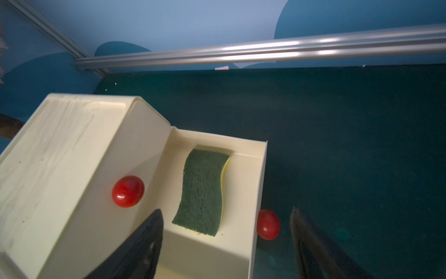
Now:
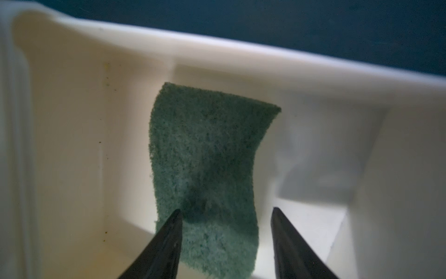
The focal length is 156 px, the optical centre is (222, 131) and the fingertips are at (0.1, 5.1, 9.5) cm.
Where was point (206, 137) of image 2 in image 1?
[205, 165]
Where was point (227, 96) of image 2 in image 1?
[213, 152]
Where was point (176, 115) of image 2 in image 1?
[196, 158]
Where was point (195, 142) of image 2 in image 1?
[201, 167]
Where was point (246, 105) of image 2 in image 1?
[219, 154]
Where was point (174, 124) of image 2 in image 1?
[194, 161]
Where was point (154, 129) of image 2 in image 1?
[187, 163]
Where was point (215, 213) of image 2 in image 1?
[206, 198]
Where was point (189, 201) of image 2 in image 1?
[196, 191]
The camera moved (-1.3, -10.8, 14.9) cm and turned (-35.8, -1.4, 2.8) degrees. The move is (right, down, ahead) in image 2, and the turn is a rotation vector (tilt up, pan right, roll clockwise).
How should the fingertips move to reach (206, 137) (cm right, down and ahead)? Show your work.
Same point in image 1: (205, 165)
Lens distortion: small
With the camera's turn undone = (205, 165) rotated by (35.8, 1.4, -2.8) degrees = (207, 64)
Parallax in y = 64 − 137 = -73 px
Pixels from centre = 64 − 131 = -67 px
Depth = (focal length × move down − pixels from centre × move ahead) ÷ parallax = (156 × (-10.8) − (-67) × 14.9) ÷ (-73) = (-1684.8 − (-998.3)) ÷ (-73) = -686.5 ÷ (-73) = 9.4 cm
Right of the camera = (x − centre x) × depth ÷ focal length = (206 − 222) × 9.4 ÷ 156 = -1.0 cm
Down from the camera = (y − centre y) × depth ÷ focal length = (137 − 131) × 9.4 ÷ 156 = 0.4 cm
Offset = (right, down, depth) − fingertips = (-1.0, 0.4, 9.4) − (0.1, 5.1, 9.5) = (-1.1, -4.7, -0.1) cm
Would closing now pinch that exact spot? no
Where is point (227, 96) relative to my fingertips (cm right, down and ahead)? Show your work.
Same point in image 1: (213, 152)
Lens distortion: small
With the camera's turn undone = (213, 152) rotated by (35.8, 1.4, -2.8) degrees = (215, 48)
Parallax in y = 48 − 96 = -48 px
Pixels from centre = 48 − 131 = -83 px
Depth = (focal length × move down − pixels from centre × move ahead) ÷ parallax = (156 × (-10.8) − (-83) × 14.9) ÷ (-48) = (-1684.8 − (-1236.7)) ÷ (-48) = -448.1 ÷ (-48) = 9.3 cm
Right of the camera ≈ 0.3 cm
Down from the camera ≈ -1.9 cm
Offset = (right, down, depth) − fingertips = (0.3, -1.9, 9.3) − (0.1, 5.1, 9.5) = (0.2, -7.0, -0.2) cm
Would closing now pinch that exact spot? no
